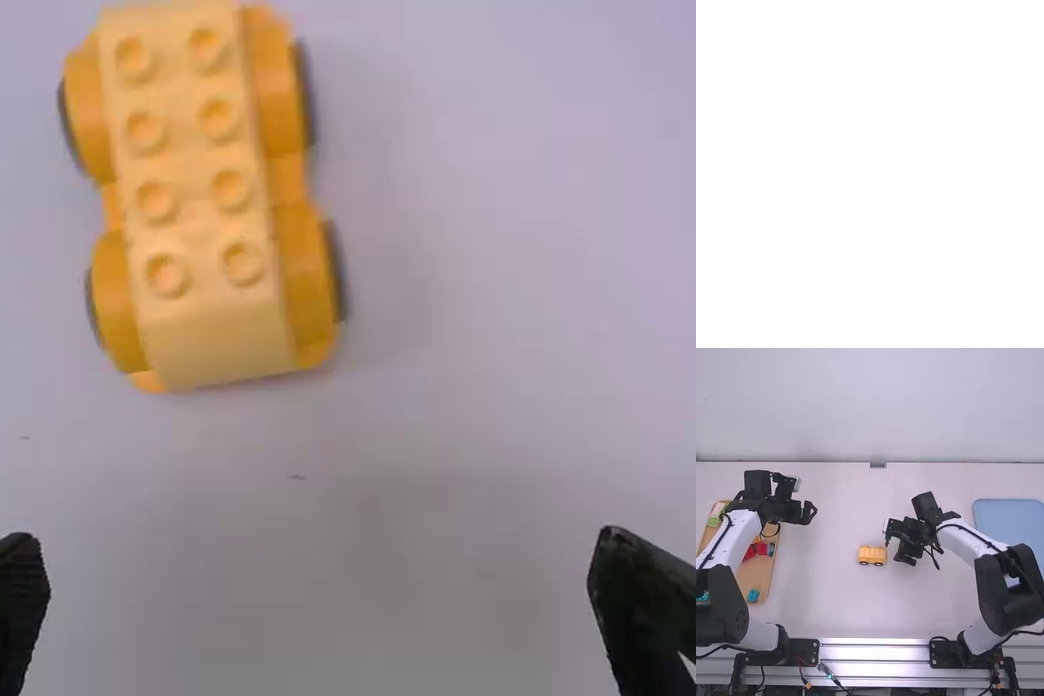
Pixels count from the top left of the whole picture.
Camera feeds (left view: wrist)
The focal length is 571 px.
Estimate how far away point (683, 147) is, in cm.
16.6
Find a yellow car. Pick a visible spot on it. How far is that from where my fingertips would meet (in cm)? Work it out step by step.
Where the fingertips would meet: pixel (315, 563), depth ~ 9.5 cm
Yellow car: pixel (198, 196), depth ~ 12.5 cm
Ahead = object depth - fingertip depth = 12.5 - 9.5 = 3.0 cm
Right of the fingertips ~ -2.6 cm
Down from the fingertips ~ -7.0 cm
Straight-line distance = sqrt(ahead**2 + right**2 + down**2) = sqrt(3.0**2 + (-2.6)**2 + (-7.0)**2) = 8.0 cm
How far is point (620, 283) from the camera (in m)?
0.163
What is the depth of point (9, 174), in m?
0.163
